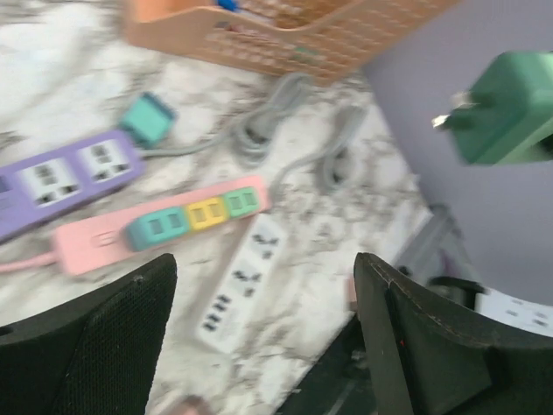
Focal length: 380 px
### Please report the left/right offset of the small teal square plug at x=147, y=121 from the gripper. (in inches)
Should be 5.0 inches left.

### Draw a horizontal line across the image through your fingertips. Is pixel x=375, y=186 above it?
Yes.

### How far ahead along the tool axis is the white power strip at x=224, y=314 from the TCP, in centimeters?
I'd say 8.8 centimeters.

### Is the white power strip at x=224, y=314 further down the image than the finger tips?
Yes.

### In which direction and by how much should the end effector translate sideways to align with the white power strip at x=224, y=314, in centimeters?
Close to 5.2 centimeters left.

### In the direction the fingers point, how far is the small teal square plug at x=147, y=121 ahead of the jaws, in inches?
Around 9.3 inches to go.

